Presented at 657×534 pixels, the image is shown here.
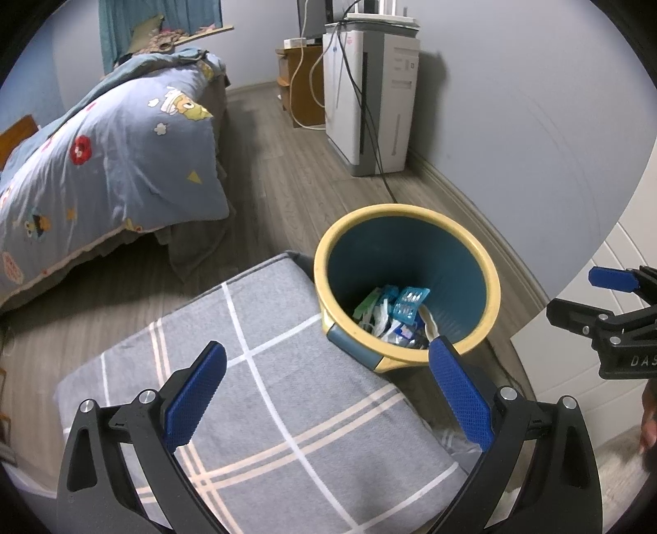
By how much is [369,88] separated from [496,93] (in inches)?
15.67

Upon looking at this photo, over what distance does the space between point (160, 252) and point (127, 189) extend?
0.344 metres

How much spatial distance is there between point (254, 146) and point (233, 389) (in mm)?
1205

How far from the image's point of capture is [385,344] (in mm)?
251

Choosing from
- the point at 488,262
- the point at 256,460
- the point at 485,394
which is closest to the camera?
the point at 485,394

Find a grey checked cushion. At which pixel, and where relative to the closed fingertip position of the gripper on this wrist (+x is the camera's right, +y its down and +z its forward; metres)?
[255,394], offset (-0.083, 0.104, 0.122)

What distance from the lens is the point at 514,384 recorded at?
42.8 centimetres

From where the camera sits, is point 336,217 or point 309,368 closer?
point 309,368

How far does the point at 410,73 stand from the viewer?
0.623m

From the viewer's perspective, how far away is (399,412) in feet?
0.766

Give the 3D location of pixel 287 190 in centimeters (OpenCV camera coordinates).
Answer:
(-15.0, -29.3, 87.3)

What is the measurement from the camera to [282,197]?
2.779ft

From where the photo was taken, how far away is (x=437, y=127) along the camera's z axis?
0.733 m

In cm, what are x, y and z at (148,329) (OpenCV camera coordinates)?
(-26.4, 8.4, 29.4)

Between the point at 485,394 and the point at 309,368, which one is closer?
the point at 485,394

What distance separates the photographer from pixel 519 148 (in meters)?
0.453

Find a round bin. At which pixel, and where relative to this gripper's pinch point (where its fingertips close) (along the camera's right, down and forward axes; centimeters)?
(476,255), offset (22.3, -5.9, 20.4)

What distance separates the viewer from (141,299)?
0.592 m

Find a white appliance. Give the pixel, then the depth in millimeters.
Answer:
[370, 99], 680 millimeters

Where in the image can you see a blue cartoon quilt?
(103, 164)

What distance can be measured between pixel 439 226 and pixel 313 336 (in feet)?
0.861
